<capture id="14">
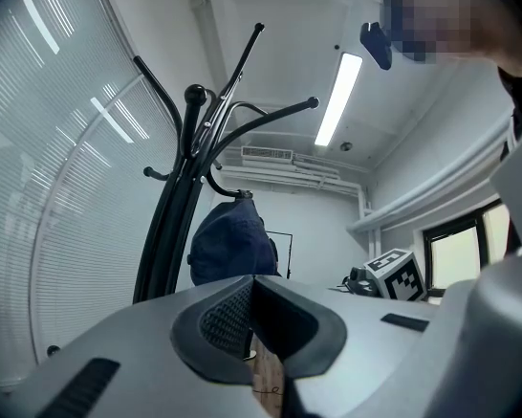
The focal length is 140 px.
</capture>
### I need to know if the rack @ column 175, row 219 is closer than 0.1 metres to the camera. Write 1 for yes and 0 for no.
0

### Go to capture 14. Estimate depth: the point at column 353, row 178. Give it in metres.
2.59

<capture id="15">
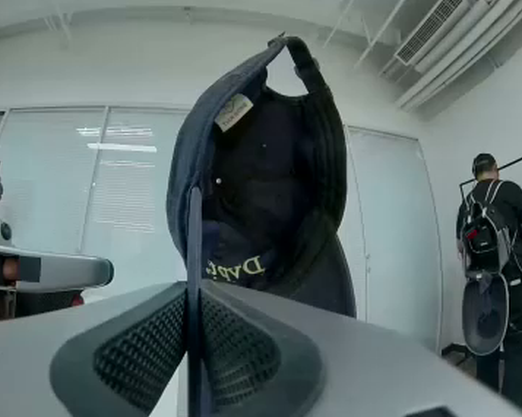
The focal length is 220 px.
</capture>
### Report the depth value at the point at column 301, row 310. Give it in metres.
0.08

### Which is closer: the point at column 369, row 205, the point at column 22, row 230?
point at column 22, row 230

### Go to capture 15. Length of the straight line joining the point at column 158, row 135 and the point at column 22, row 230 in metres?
1.30

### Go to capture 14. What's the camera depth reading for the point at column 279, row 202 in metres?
2.68

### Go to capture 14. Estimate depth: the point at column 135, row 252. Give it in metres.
1.01

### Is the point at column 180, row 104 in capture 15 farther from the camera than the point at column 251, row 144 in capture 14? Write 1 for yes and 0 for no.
0

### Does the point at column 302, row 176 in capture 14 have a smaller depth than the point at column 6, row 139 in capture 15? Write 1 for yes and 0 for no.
0

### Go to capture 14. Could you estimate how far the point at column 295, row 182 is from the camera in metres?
2.56

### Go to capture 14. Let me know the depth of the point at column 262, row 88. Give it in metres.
1.67

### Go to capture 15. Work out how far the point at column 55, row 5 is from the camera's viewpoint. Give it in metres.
0.93

